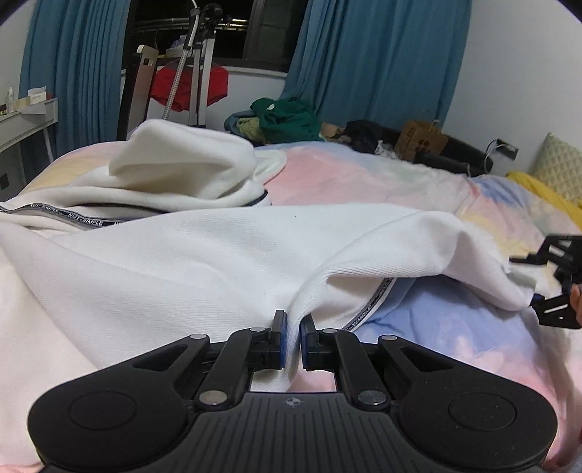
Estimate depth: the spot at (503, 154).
Roughly 1.41 metres.
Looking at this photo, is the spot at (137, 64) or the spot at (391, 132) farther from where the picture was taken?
The spot at (391, 132) is further away.
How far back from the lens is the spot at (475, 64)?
1.46 metres.
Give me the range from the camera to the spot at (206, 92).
Around 0.98 metres.
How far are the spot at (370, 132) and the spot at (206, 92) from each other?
My estimate is 0.94 metres.
